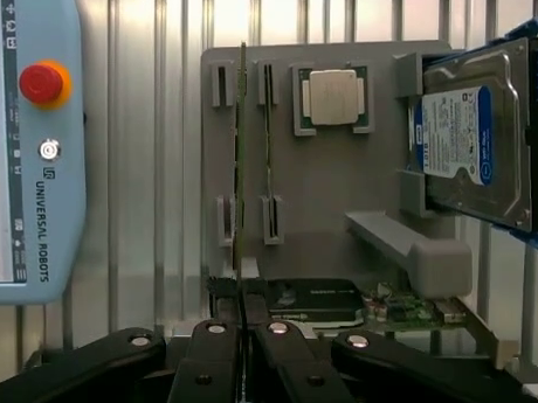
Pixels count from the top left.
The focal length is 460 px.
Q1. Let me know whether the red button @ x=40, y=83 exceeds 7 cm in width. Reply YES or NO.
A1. NO

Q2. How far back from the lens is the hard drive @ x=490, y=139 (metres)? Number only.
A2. 0.27

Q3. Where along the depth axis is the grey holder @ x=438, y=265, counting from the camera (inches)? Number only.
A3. 10

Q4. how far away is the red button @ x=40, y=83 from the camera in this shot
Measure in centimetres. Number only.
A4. 33

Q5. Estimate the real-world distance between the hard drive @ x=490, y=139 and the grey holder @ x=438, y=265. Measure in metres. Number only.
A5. 0.08

